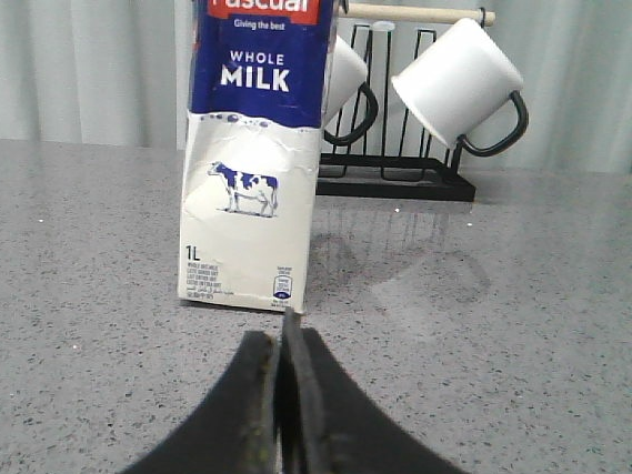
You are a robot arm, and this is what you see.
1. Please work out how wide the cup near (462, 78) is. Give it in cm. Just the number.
11.8
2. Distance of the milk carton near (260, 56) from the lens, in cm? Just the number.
26.9
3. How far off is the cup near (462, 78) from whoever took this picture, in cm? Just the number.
48.7
